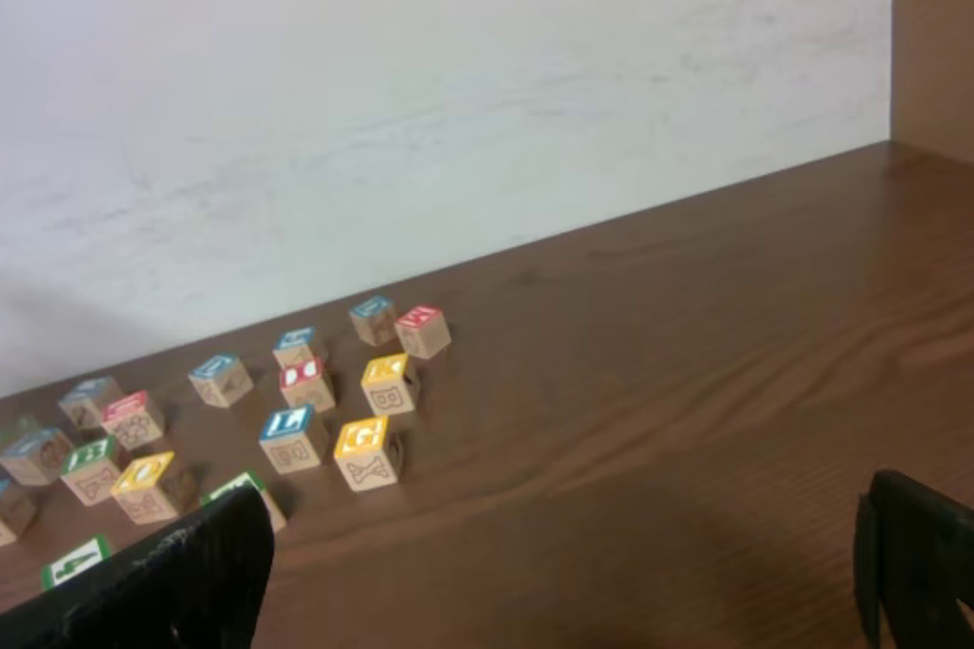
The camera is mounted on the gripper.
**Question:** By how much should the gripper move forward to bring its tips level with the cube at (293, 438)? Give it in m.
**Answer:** Approximately 0.233 m

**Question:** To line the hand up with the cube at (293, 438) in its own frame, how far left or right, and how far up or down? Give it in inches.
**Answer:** 6.6 in left and 5.9 in down

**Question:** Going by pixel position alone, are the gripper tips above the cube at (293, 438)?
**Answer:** No

